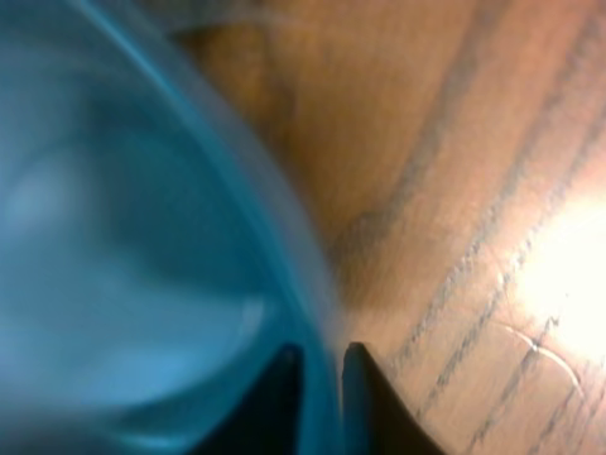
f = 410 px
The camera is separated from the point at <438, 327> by 11.3 centimeters.
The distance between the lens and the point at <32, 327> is 13.2 centimeters.
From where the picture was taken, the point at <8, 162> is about 12.0 centimeters away.
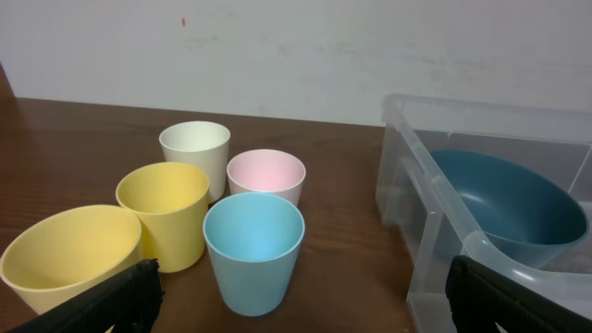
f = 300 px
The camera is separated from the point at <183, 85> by 57.4 centimeters.
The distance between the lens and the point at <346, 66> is 54.4 centimeters.
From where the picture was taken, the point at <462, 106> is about 36.0 centimeters away.
